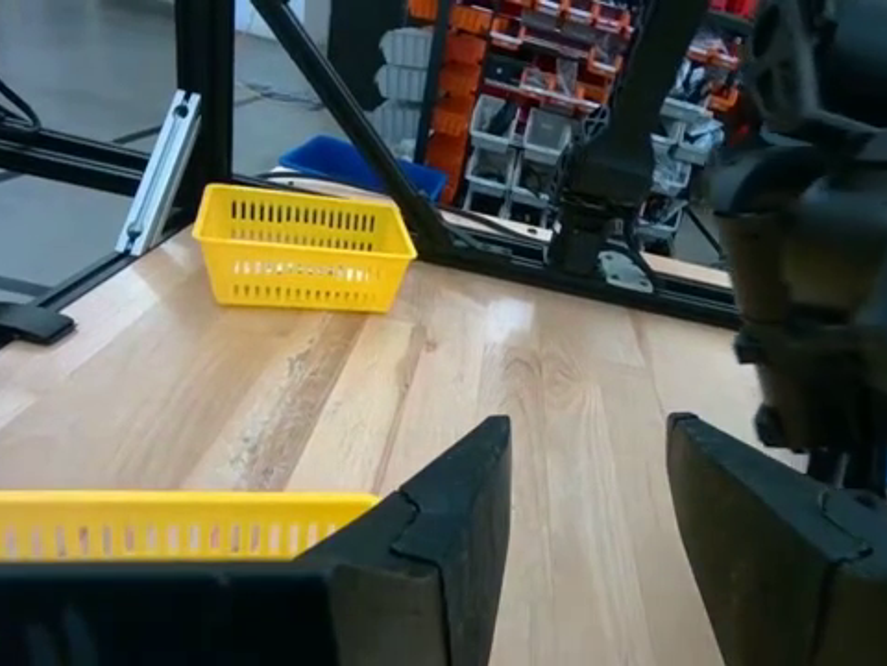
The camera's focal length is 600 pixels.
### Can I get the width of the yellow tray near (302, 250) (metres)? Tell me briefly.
Roughly 0.15 meters.

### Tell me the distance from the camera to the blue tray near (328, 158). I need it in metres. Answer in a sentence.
I'd say 2.16 meters.

